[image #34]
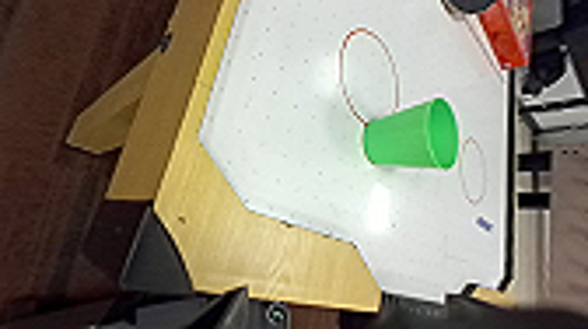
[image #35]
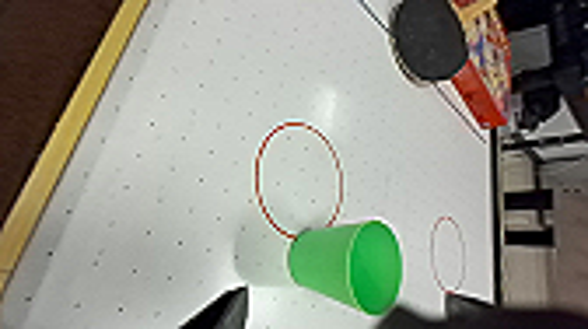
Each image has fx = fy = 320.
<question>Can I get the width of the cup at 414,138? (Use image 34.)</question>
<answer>6 centimetres.</answer>
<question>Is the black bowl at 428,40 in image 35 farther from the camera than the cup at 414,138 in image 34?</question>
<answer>Yes.</answer>
